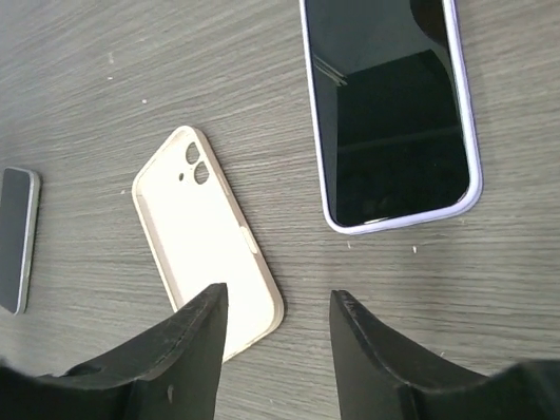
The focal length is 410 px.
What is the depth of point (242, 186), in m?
0.259
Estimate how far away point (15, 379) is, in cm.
4.0
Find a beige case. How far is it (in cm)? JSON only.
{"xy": [199, 236], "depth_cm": 27.6}
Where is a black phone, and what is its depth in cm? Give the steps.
Position in the image: (396, 139)
Edge pixels: (313, 118), (468, 99)
Size in pixels = √((468 - 313)² + (118 - 99)²) = 156 px
True size ≈ 7.6 cm
Distance from the camera = focal length × true size / size in pixels = 410 × 7.6 / 156 = 20.0 cm
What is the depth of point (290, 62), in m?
0.242
